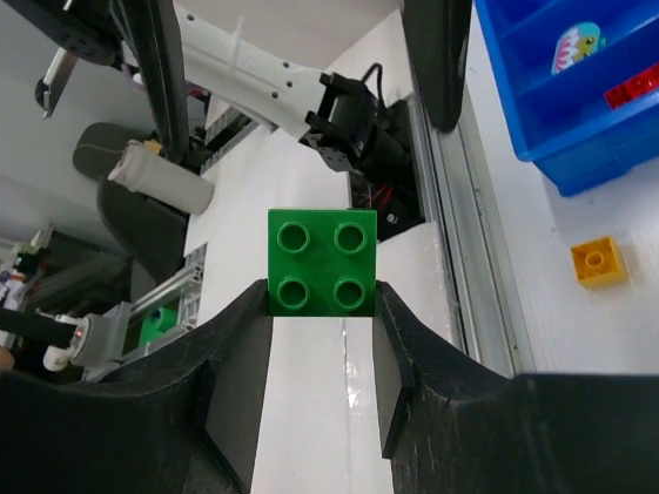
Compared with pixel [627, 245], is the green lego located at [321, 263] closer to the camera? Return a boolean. True
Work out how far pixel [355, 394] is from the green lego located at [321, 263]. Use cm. 41 cm
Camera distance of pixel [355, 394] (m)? 0.51 m
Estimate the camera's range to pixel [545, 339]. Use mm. 380 mm
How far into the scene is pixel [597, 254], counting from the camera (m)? 0.35 m
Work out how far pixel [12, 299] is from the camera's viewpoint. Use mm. 2427 mm
